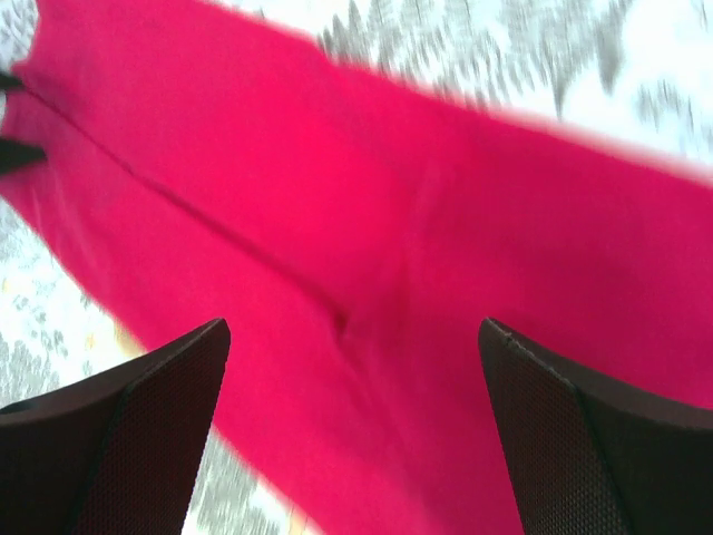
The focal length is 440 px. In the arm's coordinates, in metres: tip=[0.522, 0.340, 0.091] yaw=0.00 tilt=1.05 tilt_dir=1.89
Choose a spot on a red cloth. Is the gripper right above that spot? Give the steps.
Red cloth: at (241, 178)
Spot straight below the gripper: (420, 324)
Error right in the image ≈ -0.111 m
Error up in the image ≈ 0.086 m
Image right, in the arm's axes = (cos(yaw), sin(yaw)) = (cos(0.00), sin(0.00)) = (1.000, 0.000)
Image up, in the arm's axes = (-sin(yaw), cos(yaw)) = (0.000, 1.000)
Move = error right × image right + error up × image up = -0.111 × (1.000, 0.000) + 0.086 × (0.000, 1.000) = (-0.111, 0.086) m
Target = tip + move = (0.522, 0.340) + (-0.111, 0.086) = (0.411, 0.426) m
Distance to move = √((-0.111)² + 0.086²) = 0.140 m
Lined up (within 0.02 m)? 0.140 ≥ 0.02, so no
